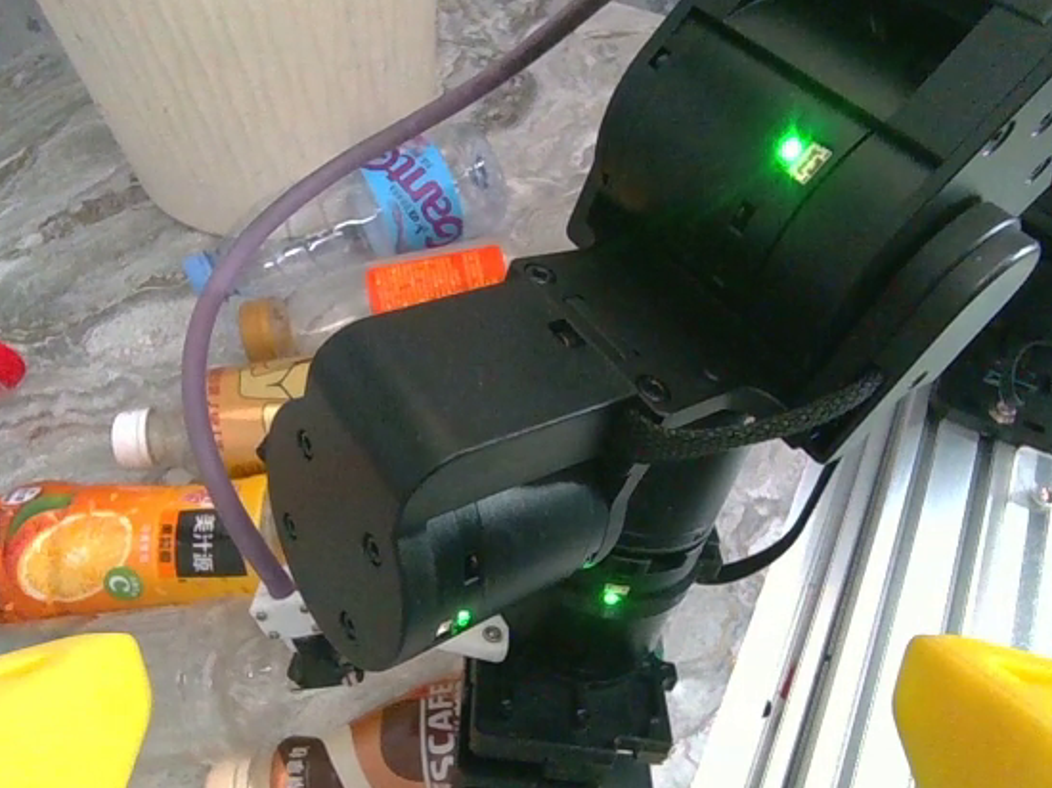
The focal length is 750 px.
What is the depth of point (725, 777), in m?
0.317
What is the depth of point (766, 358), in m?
0.152
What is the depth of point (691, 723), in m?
0.330
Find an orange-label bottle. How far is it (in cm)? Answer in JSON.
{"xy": [64, 547], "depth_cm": 31.3}
